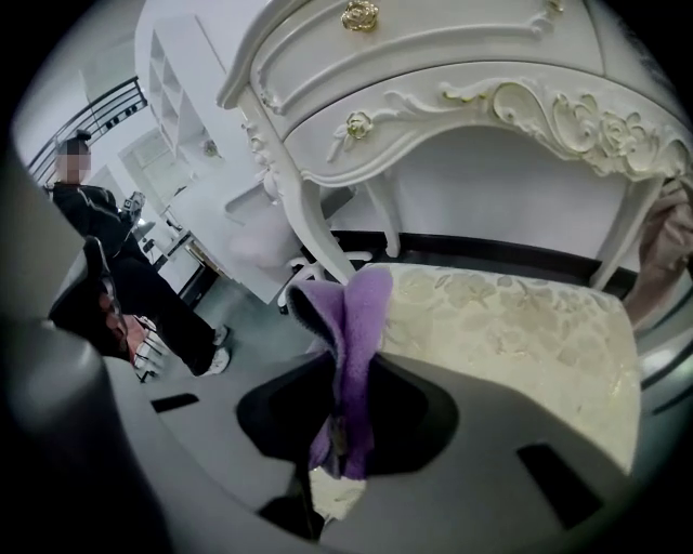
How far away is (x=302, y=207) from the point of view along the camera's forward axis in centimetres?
30.4

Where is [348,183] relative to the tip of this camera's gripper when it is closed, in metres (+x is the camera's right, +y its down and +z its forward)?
(0.005, -0.170, 0.090)

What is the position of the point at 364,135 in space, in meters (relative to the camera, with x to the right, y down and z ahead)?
(0.015, -0.141, 0.138)

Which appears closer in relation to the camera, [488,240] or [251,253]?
[251,253]

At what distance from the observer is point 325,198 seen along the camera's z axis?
1.667 ft

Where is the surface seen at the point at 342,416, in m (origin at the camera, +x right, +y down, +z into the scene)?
(-0.005, 0.096, 0.089)

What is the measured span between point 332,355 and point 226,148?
1020 millimetres

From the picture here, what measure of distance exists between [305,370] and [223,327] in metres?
1.22

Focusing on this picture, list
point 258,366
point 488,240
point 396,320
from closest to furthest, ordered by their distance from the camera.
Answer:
point 396,320 < point 488,240 < point 258,366

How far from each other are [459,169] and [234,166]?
0.98m

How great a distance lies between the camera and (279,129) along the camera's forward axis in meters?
0.19

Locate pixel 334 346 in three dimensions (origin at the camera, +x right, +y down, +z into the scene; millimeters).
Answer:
(-9, 42, 89)

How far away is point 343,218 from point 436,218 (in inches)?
19.31

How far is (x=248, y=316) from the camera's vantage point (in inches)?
36.75

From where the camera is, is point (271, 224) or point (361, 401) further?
point (271, 224)

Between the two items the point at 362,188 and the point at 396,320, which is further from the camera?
the point at 362,188

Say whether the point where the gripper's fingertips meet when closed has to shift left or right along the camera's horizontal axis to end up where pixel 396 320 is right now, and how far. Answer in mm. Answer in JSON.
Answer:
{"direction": "right", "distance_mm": 48}

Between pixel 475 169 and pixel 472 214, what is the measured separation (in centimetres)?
17.2

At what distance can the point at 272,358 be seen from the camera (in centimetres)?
66.2

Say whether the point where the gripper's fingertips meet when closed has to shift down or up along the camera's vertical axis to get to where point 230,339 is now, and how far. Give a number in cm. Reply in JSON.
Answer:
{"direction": "down", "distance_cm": 36.3}

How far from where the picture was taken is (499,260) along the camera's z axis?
547mm

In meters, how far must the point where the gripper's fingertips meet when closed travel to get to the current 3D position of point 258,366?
0.79

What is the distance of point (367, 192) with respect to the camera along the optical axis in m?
0.64

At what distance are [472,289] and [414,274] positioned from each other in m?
0.06

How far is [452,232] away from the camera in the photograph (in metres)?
0.61

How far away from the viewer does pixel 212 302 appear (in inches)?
52.06

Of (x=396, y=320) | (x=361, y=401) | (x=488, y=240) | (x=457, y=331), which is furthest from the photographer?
(x=488, y=240)
